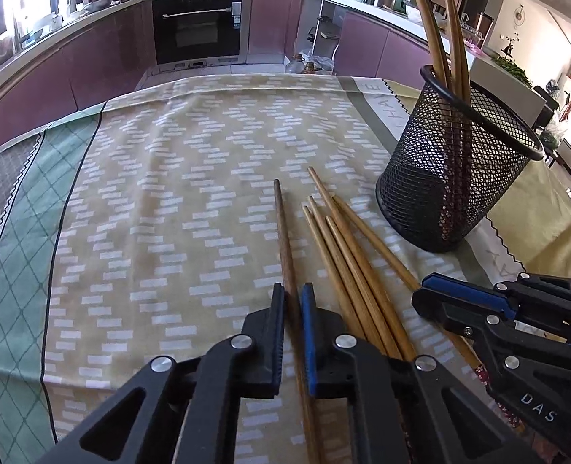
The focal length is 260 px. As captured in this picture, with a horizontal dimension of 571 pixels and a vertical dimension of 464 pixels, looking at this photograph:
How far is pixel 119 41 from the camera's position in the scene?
108.0 cm

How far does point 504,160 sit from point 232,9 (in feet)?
7.74

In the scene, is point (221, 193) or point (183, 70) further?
point (183, 70)

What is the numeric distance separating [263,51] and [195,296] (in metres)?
2.49

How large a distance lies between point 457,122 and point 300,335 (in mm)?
129

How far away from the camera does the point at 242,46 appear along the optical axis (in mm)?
1858

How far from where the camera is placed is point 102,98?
986 mm

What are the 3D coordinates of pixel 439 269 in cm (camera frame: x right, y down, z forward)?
(10.2, 2.5, 15.0)

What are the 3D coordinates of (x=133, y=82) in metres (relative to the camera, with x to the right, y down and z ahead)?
(-1.156, -1.117, 1.467)

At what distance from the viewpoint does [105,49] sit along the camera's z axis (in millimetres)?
901

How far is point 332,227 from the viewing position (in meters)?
0.16

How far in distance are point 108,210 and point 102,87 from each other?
140.1 centimetres

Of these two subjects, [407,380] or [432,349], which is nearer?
[407,380]

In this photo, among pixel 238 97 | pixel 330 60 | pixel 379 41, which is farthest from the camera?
pixel 330 60

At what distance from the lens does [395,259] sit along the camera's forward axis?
0.15m

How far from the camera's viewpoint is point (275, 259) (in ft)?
0.47

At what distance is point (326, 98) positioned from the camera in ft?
0.83

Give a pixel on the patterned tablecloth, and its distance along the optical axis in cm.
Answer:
[162, 188], 16.2 cm

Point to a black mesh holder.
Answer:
(453, 175)

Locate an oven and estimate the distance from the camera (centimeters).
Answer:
(196, 28), 159.2 centimeters
